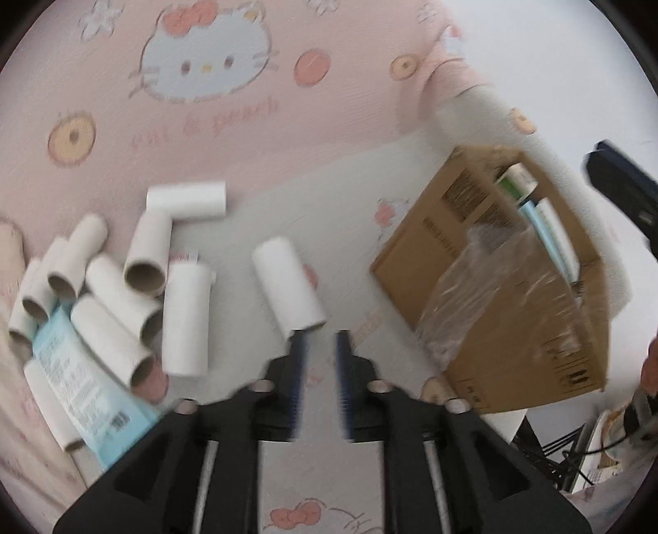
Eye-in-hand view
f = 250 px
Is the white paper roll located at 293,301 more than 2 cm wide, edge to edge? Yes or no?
yes
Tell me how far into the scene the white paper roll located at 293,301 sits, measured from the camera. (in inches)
around 9.2 in
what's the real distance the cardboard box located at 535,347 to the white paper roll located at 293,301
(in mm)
around 229 mm
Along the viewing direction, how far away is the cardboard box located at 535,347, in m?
around 0.152 m
